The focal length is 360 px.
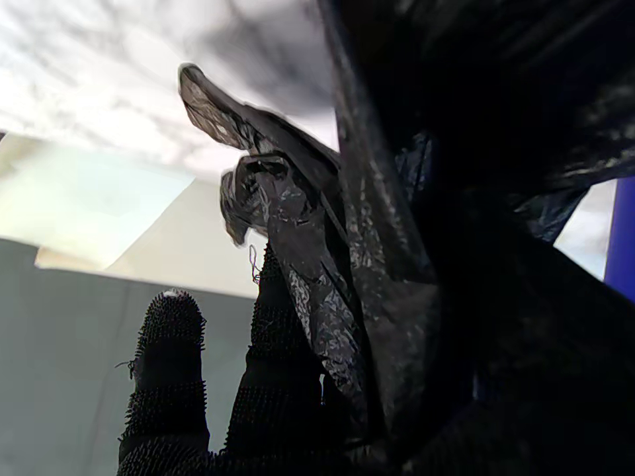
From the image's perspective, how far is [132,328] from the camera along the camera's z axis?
45.0 centimetres

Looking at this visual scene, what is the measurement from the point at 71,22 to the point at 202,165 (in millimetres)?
186

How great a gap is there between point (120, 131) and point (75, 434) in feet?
1.15

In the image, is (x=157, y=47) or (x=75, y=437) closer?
(x=157, y=47)

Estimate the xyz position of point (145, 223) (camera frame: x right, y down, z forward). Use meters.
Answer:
(-0.212, -0.018, 0.464)

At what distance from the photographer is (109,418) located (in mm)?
433

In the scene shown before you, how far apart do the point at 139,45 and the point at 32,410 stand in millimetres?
431

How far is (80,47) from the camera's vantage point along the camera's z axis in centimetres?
18.0

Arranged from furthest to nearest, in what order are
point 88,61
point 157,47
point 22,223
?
point 22,223
point 88,61
point 157,47

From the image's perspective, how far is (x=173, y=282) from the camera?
1.538ft

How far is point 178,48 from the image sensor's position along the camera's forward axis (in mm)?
169

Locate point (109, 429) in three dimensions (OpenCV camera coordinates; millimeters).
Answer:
(-240, 222, 432)

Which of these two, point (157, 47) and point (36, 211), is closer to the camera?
point (157, 47)

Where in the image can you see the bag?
(391, 219)

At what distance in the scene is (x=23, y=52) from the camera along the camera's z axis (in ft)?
0.64

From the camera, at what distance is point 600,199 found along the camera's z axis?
0.942 ft

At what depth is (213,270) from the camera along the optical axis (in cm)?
48.6

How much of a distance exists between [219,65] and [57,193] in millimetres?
353
